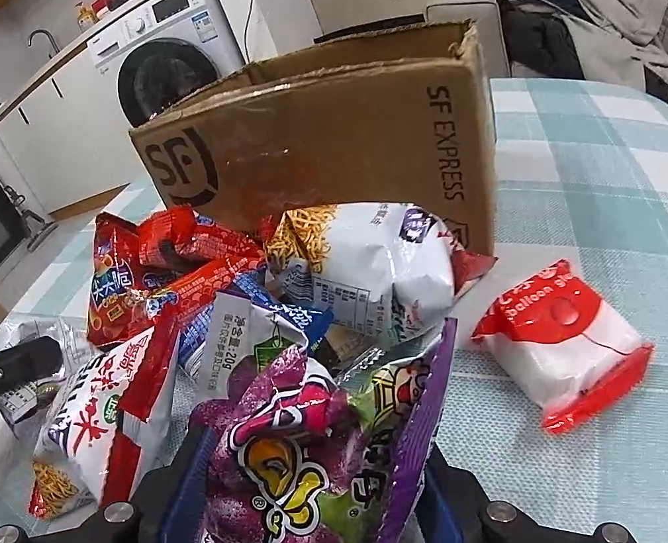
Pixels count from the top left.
### Please estimate how far the surface at 183,158 lies from the surface at 257,26.
A. 111 inches B. 58 inches C. 31 inches
B

### Tell me: the surface at 166,267 or the surface at 194,514, which is nearer the camera?
A. the surface at 166,267 B. the surface at 194,514
B

### Please verify whether the lens is less than 5.4 inches from the surface at 169,171.
A. Yes B. No
B

